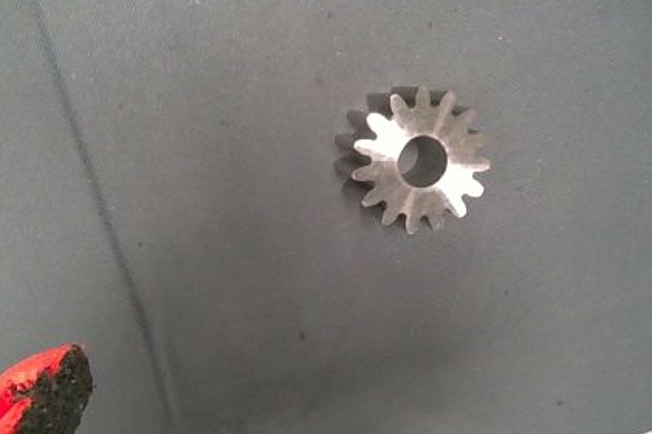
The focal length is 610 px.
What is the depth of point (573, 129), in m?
0.199
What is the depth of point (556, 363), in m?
0.217
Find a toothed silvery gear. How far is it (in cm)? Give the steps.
Pixel: (431, 189)
Endpoints: (353, 172), (481, 148)
Span in pixels = sqrt((481 - 353)**2 + (172 - 148)**2) = 130 px
True span ~ 3.6 cm
Distance from the camera = focal length * true span / span in pixels = 610 * 3.6 / 130 = 16.9 cm
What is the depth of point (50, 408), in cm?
8.5
